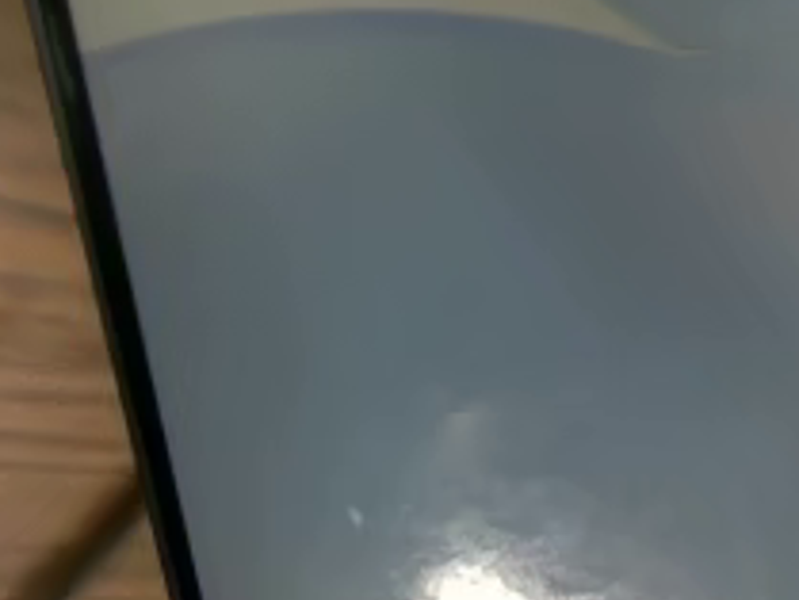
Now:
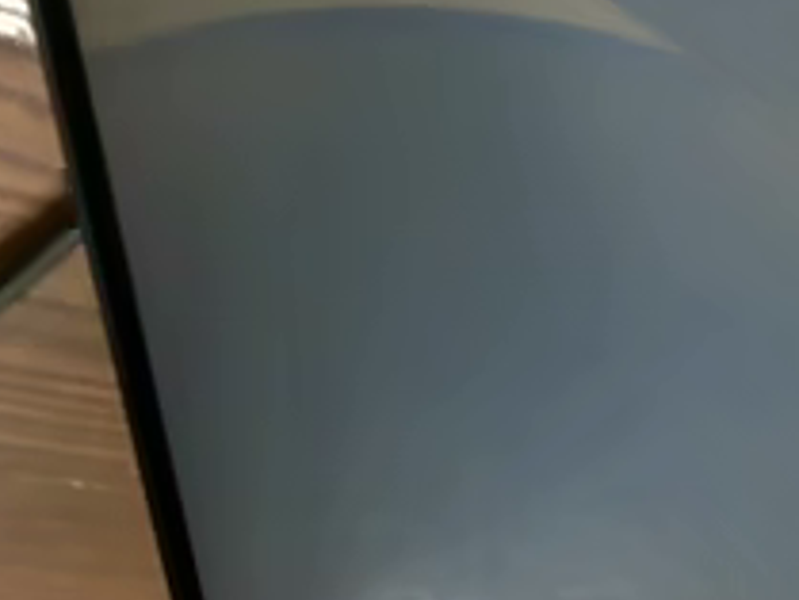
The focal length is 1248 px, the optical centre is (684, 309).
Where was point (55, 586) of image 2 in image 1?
out of view
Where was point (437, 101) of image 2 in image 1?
moved
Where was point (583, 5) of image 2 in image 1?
moved
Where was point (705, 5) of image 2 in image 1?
moved
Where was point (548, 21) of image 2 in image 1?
moved
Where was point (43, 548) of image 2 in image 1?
out of view
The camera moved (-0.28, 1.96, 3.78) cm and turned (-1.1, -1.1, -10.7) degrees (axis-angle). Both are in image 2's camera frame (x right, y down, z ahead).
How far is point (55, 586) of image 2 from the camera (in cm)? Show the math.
Same point in image 1: out of view, so can't triangulate
Estimated depth ~ 23.2 cm
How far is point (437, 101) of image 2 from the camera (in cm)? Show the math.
Same point in image 1: it moved, so can't triangulate
Estimated depth ~ 6.6 cm
